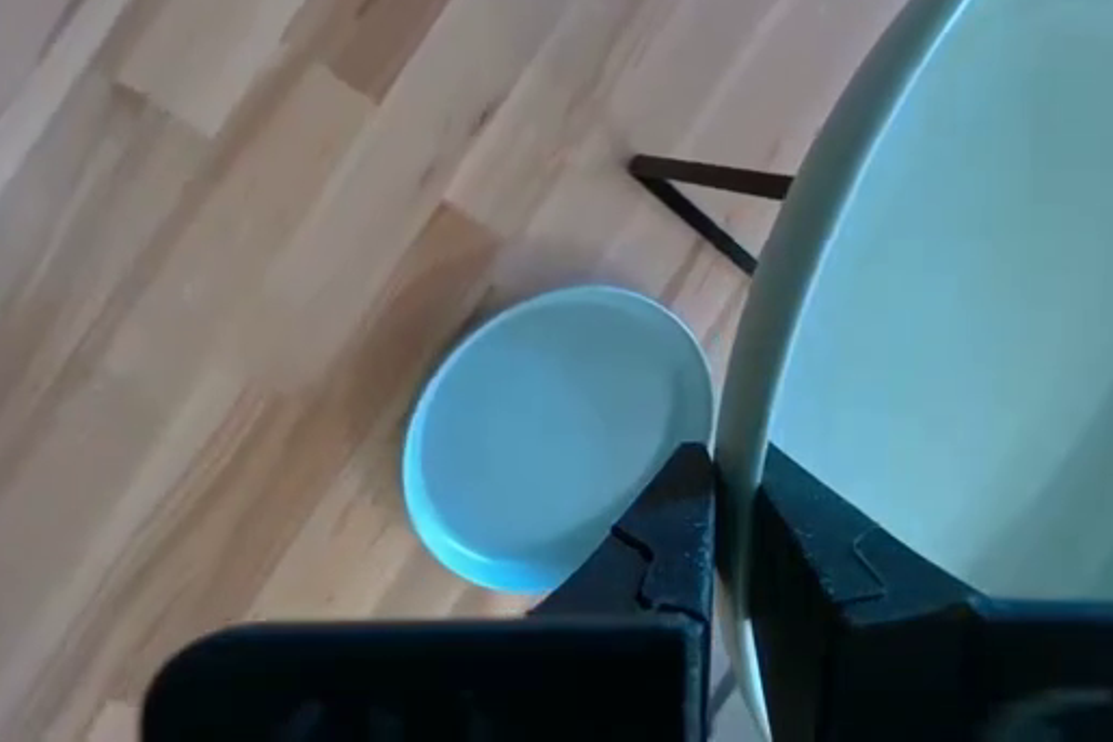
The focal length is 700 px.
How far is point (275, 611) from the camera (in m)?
0.359
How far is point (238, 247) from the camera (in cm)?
29.7
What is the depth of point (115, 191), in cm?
27.0
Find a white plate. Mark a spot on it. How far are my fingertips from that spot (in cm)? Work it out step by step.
Where the fingertips would meet: at (727, 473), depth ≈ 10.9 cm
White plate: at (567, 396), depth ≈ 40.3 cm
Forward = object depth − fingertip depth = 40.3 − 10.9 = 29.4 cm
Right of the fingertips ≈ -6.3 cm
Down from the fingertips ≈ 0.6 cm
Straight-line distance = √(forward² + right² + down²) = √(29.4² + (-6.3)² + 0.6²) = 30.1 cm
